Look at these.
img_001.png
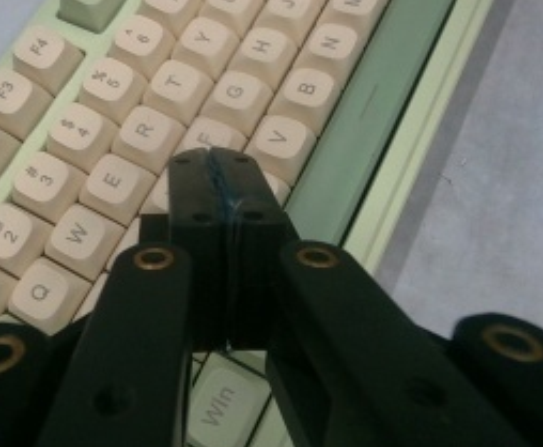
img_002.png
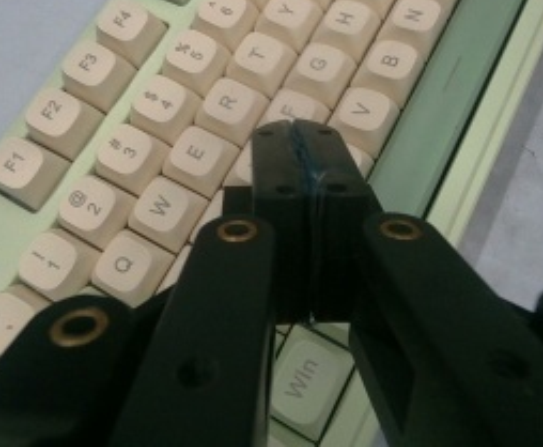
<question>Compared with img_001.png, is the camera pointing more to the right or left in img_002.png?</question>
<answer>left</answer>
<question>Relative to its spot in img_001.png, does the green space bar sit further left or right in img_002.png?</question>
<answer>right</answer>
